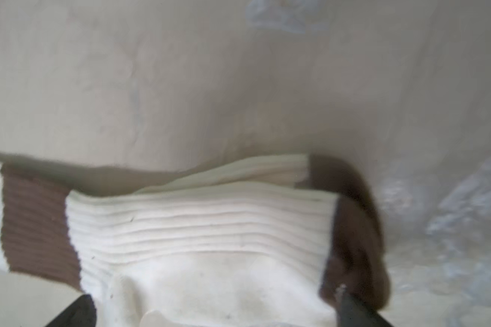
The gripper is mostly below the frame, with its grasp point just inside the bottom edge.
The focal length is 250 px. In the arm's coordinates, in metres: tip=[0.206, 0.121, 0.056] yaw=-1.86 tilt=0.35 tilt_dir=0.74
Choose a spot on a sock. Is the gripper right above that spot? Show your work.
Sock: at (210, 249)
Where the gripper would land: (239, 256)
Offset right in the picture ~ -0.015 m
Offset up in the picture ~ 0.001 m
Picture right, in the arm's axes = (cos(yaw), sin(yaw)) = (cos(-1.86), sin(-1.86)) = (-0.285, -0.958)
Picture up, in the arm's axes = (-sin(yaw), cos(yaw)) = (0.958, -0.285)
Move = offset right * picture right + offset up * picture up = -0.015 * (-0.285, -0.958) + 0.001 * (0.958, -0.285) = (0.005, 0.014) m
New position = tip + move = (0.206, 0.121) + (0.005, 0.014) = (0.211, 0.135) m
Length of the move = sqrt(0.005**2 + 0.014**2) = 0.015 m
Lined up (within 0.02 m)? 0.015 < 0.02, so yes
